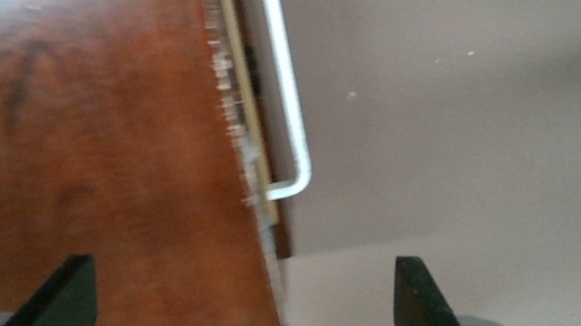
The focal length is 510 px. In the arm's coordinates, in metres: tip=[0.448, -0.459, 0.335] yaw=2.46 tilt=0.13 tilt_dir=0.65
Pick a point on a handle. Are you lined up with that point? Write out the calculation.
Handle: pixel (288, 188)
Where the gripper would land: (276, 78)
Gap right in the picture: about 0.012 m
Gap up in the picture: about -0.051 m
Picture right, in the arm's axes = (cos(yaw), sin(yaw)) = (cos(2.46), sin(2.46)) = (-0.777, 0.630)
Picture up, in the arm's axes = (-sin(yaw), cos(yaw)) = (-0.630, -0.777)
Move = gap right * picture right + gap up * picture up = 0.012 * (-0.777, 0.630) + (-0.051) * (-0.630, -0.777) = (0.023, 0.047) m
Target = tip + move = (0.448, -0.459) + (0.023, 0.047) = (0.471, -0.412) m
Distance to move = sqrt(0.023^2 + 0.047^2) = 0.052 m
Lined up (within 0.02 m)? 0.052 >= 0.02, so no
